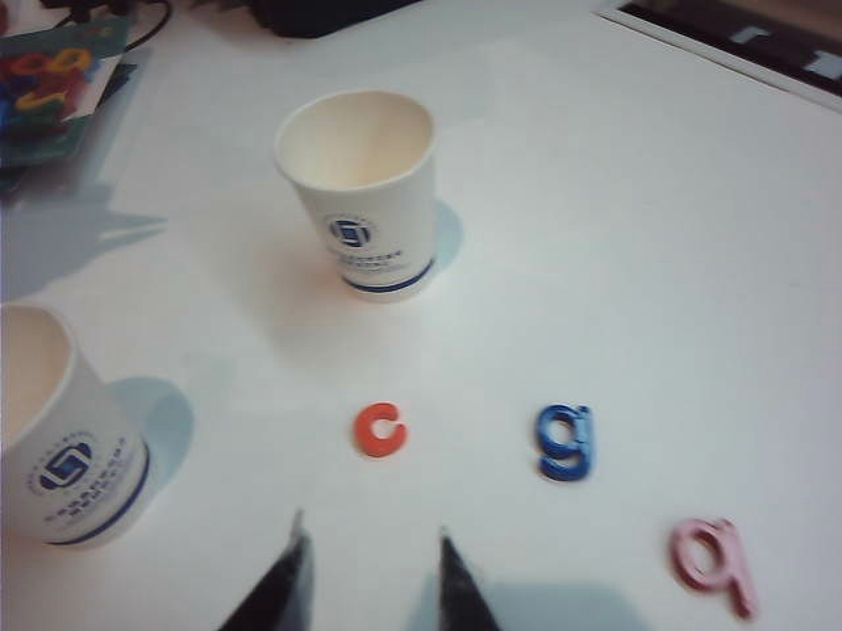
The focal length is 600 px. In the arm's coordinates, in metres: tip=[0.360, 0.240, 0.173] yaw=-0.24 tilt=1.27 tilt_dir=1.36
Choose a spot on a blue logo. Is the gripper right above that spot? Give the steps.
Blue logo: at (69, 466)
Going straight down, the gripper lands: below the picture
Gap right in the picture ≈ -0.123 m
Gap up in the picture ≈ 0.060 m
Picture right, in the arm's axes = (cos(yaw), sin(yaw)) = (cos(-0.24), sin(-0.24)) = (0.971, -0.238)
Picture up, in the arm's axes = (-sin(yaw), cos(yaw)) = (0.238, 0.971)
Move = gap right * picture right + gap up * picture up = -0.123 * (0.971, -0.238) + 0.060 * (0.238, 0.971) = (-0.105, 0.088) m
Goal = tip + move = (0.360, 0.240) + (-0.105, 0.088) = (0.255, 0.328) m
Distance to move = sqrt((-0.105)^2 + 0.088^2) = 0.137 m
Lined up (within 0.02 m)? 0.137 >= 0.02, so no
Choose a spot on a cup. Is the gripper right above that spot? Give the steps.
Cup: at (355, 150)
Going straight down, the gripper lands: below the picture
Gap right in the picture ≈ -0.038 m
Gap up in the picture ≈ 0.222 m
Picture right, in the arm's axes = (cos(yaw), sin(yaw)) = (cos(-0.24), sin(-0.24)) = (0.971, -0.238)
Picture up, in the arm's axes = (-sin(yaw), cos(yaw)) = (0.238, 0.971)
Move = gap right * picture right + gap up * picture up = -0.038 * (0.971, -0.238) + 0.222 * (0.238, 0.971) = (0.016, 0.225) m
Goal = tip + move = (0.360, 0.240) + (0.016, 0.225) = (0.376, 0.465) m
Distance to move = sqrt(0.016^2 + 0.225^2) = 0.226 m
Lined up (within 0.02 m)? 0.226 >= 0.02, so no
